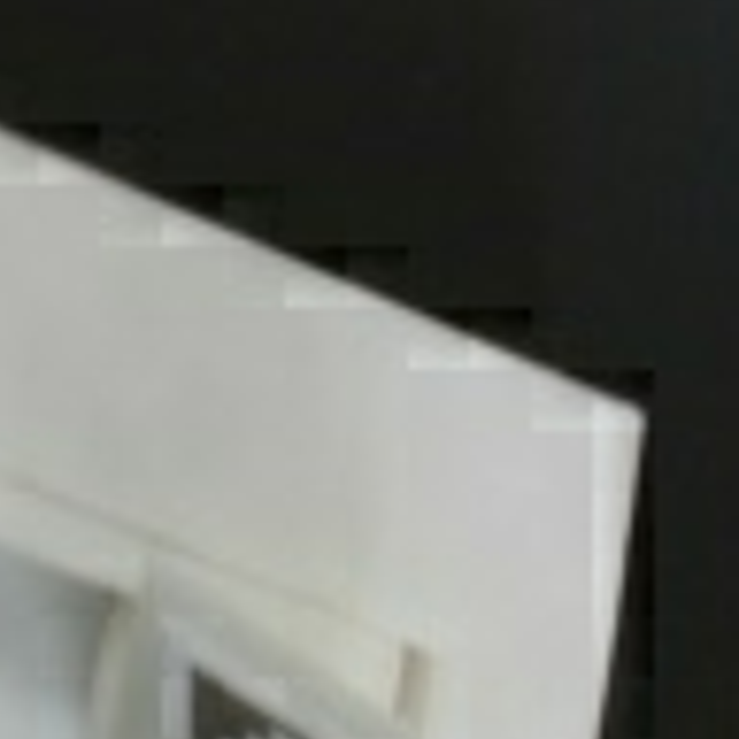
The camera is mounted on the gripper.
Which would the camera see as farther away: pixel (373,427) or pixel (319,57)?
I'd go with pixel (319,57).
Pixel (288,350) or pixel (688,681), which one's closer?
I'd say pixel (288,350).
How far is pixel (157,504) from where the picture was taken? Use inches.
I'd estimate 5.2 in.
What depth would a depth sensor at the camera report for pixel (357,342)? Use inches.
The camera is 5.4 in from pixel (357,342).
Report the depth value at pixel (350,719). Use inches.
Maybe 4.9 in.
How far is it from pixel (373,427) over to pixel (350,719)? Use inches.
Looks like 0.8 in.
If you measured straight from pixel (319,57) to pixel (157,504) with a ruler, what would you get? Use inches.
About 1.9 in.
